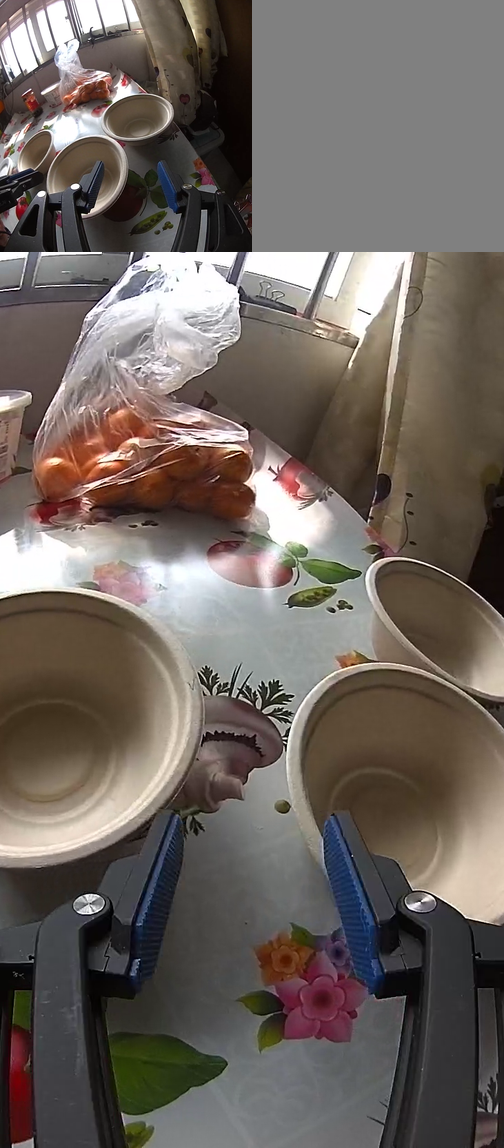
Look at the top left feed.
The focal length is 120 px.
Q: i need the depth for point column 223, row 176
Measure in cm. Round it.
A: 64 cm.
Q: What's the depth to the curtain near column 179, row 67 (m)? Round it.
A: 0.36 m.
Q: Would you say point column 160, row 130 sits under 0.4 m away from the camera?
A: Yes.
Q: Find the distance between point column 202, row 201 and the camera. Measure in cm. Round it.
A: 6 cm.
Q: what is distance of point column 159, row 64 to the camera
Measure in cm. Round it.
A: 40 cm.
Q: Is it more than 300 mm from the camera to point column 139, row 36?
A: Yes.
